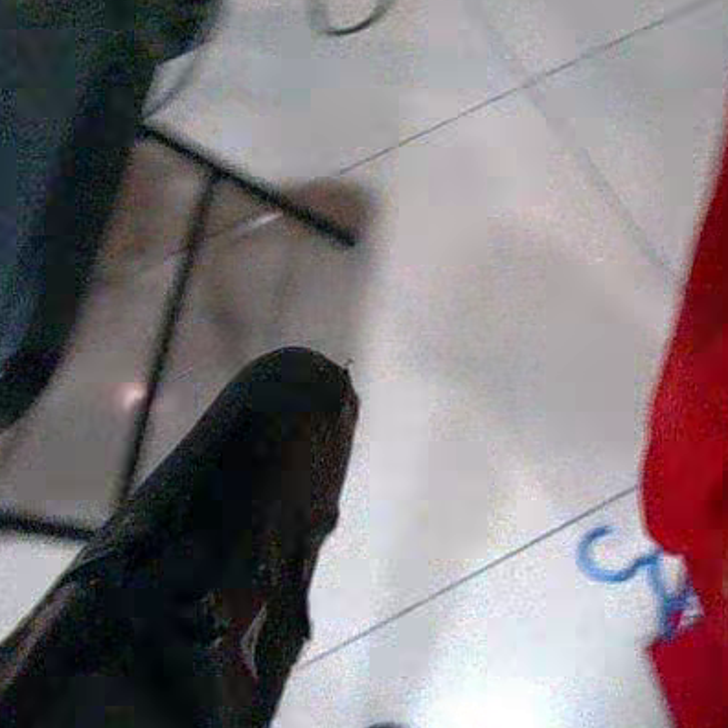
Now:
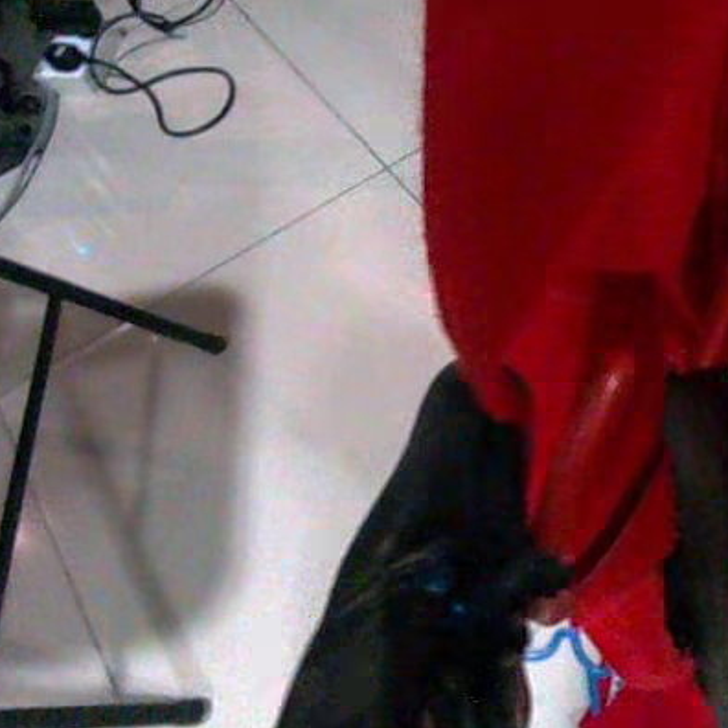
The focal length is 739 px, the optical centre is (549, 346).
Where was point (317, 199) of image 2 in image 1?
[457, 108]
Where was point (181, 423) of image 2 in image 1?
[309, 310]
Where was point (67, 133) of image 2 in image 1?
[234, 23]
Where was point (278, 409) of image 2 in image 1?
[398, 308]
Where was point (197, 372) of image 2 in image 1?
[330, 263]
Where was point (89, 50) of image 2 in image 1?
out of view
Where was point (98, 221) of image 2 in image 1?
[254, 110]
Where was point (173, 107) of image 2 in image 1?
[333, 4]
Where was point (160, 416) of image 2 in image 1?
[291, 301]
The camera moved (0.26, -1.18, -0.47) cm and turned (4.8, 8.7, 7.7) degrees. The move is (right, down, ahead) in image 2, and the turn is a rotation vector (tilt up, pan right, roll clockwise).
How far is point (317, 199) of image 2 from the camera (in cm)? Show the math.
In image 1: (457, 108)
Lens distortion: small
With the camera's turn undone = (457, 108) rotated by (-4.8, -8.7, -7.7) degrees = (316, 190)
Shift in y = 190 - 199 = -9 px, too small to triangulate
Depth by eye ≈ 96.0 cm
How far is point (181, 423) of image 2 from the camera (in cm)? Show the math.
In image 1: (309, 310)
Lens distortion: small
With the camera's turn undone = (309, 310) rotated by (-4.8, -8.7, -7.7) degrees = (179, 414)
Shift in y = 414 - 423 = -9 px, too small to triangulate
Depth by eye ≈ 83.6 cm
